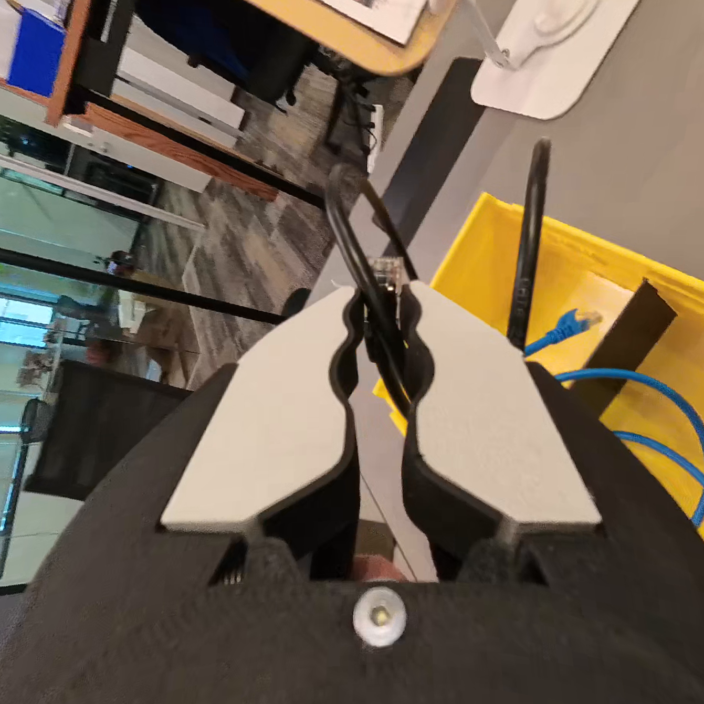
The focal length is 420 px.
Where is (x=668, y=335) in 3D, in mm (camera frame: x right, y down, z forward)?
(241, -14, 304)

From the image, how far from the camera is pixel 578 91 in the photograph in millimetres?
391

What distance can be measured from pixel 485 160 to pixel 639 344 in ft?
0.967

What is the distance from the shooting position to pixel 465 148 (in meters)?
0.512

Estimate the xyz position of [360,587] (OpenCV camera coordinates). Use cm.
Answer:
(0.1, 2.8, 5.4)

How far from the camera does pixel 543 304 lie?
39.1cm

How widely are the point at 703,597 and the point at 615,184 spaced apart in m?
0.401

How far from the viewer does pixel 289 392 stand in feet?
0.287

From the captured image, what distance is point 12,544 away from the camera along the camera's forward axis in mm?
4546

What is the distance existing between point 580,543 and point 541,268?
389mm

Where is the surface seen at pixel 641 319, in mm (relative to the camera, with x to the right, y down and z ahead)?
(203, -24, 279)

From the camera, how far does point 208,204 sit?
4.164 m

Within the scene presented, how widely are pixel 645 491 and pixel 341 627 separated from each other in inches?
1.98

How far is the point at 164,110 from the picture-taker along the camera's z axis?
137.00 inches

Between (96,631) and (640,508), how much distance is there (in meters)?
0.076

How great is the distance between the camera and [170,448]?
0.257 ft

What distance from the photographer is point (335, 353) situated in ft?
0.318

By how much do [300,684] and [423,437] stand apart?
3.9cm
